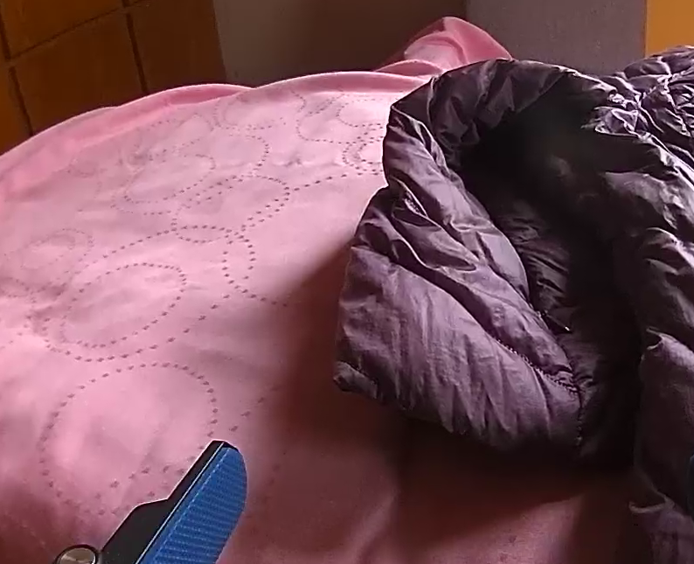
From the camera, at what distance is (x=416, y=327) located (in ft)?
0.624

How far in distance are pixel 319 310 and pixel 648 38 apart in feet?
3.203

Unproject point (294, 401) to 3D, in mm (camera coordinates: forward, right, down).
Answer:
(242, -25, 54)

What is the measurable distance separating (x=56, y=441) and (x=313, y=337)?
0.149 meters

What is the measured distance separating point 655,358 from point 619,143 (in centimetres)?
13.8

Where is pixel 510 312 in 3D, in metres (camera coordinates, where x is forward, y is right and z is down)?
(0.205, 0.064, 0.012)

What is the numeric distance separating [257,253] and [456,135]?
5.37 inches

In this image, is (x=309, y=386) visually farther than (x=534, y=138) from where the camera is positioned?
No

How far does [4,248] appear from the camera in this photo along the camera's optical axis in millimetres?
420

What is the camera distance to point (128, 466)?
0.226 m

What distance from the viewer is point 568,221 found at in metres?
0.266

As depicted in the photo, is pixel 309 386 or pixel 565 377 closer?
pixel 565 377

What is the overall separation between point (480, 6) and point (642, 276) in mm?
984

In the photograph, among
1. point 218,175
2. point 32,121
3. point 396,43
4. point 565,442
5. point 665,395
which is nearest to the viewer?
point 665,395

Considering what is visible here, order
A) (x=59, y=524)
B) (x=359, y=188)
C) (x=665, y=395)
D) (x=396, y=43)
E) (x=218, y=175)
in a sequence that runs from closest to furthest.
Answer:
(x=665, y=395) < (x=59, y=524) < (x=359, y=188) < (x=218, y=175) < (x=396, y=43)

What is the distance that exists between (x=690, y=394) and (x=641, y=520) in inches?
1.72

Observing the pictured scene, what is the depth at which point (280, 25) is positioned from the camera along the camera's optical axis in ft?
4.750

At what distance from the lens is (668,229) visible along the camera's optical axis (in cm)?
19.6

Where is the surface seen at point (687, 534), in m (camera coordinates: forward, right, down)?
(0.121, 0.096, 0.075)

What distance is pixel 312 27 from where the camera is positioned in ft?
4.650

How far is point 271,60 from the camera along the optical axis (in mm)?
1517

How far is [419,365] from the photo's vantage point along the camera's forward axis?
0.602ft

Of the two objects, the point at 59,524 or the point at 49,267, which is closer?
the point at 59,524
